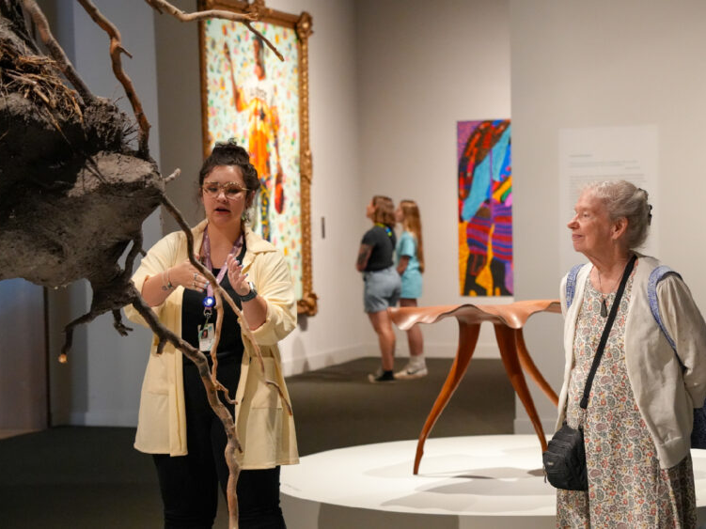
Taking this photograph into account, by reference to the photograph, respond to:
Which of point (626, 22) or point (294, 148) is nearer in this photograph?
point (626, 22)

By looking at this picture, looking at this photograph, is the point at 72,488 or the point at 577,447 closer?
the point at 577,447

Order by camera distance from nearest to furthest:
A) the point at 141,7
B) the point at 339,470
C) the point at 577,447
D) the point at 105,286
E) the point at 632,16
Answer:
the point at 105,286, the point at 577,447, the point at 339,470, the point at 632,16, the point at 141,7

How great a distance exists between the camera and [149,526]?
448 centimetres

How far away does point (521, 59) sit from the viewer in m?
6.11

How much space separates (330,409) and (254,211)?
1.68 meters

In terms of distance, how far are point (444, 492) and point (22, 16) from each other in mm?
3194

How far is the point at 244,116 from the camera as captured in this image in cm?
860

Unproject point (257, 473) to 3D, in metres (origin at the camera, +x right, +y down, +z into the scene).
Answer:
(-0.25, 0.55, 2.68)

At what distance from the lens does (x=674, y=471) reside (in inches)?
115

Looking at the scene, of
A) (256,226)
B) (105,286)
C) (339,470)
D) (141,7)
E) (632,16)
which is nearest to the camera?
(105,286)

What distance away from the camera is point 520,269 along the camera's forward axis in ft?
20.0

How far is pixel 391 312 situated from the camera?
433 centimetres

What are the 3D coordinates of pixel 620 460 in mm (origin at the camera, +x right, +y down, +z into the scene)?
(789, 579, 2954)

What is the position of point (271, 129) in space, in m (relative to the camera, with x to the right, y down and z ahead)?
(-0.74, -1.23, 9.21)

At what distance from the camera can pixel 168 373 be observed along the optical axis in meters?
2.67

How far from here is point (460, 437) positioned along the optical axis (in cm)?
557

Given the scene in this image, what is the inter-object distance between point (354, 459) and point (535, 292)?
5.96 feet

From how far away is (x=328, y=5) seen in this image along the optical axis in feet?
35.0

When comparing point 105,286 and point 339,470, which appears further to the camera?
point 339,470

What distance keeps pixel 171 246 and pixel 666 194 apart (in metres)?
3.79

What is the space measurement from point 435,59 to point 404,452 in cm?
685

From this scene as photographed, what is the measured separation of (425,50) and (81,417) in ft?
19.1
